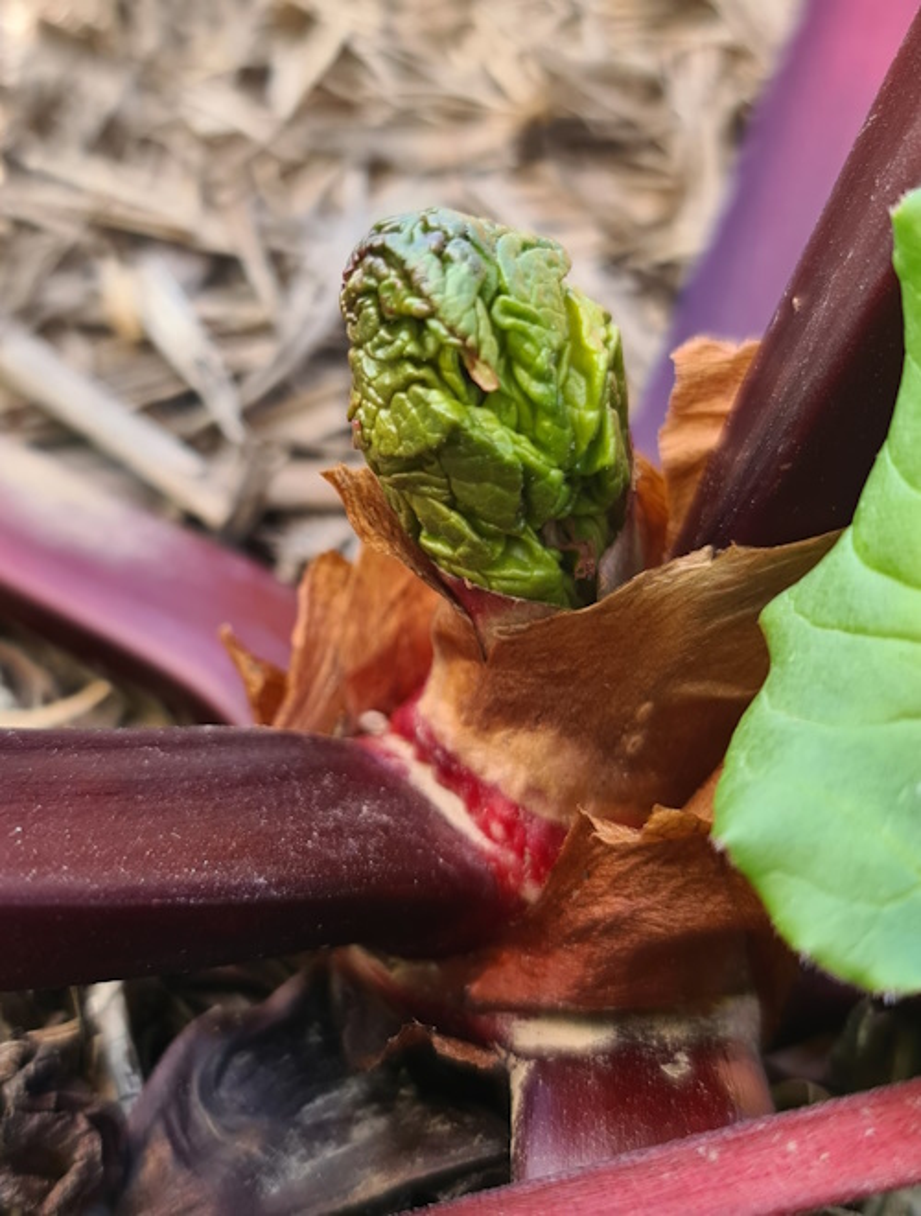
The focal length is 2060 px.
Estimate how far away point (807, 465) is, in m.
0.230
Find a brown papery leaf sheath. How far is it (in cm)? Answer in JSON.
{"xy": [614, 686], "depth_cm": 23.1}
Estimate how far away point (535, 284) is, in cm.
21.6
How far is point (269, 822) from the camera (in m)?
0.227
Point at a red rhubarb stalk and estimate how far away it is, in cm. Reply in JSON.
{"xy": [629, 1082], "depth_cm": 23.1}
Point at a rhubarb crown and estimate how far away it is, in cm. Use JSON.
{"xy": [487, 400], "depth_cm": 21.4}
